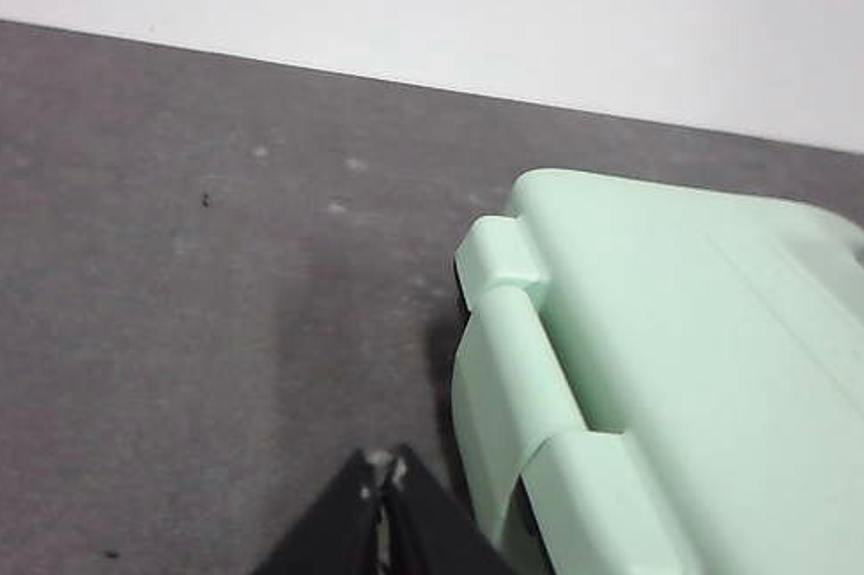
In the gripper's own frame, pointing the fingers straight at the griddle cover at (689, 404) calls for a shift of 83 millimetres right and 36 millimetres down.
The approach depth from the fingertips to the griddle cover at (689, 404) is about 78 millimetres.
